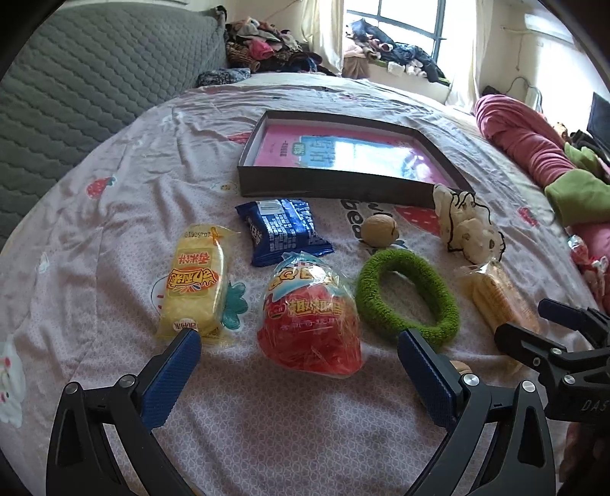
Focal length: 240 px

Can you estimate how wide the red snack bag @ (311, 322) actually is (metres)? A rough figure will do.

Approximately 0.05 m

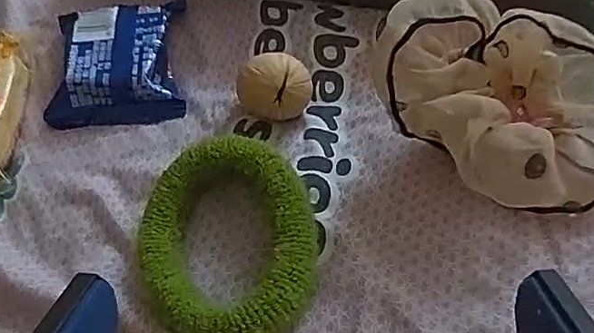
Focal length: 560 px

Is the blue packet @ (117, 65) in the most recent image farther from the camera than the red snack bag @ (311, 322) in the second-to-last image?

Yep

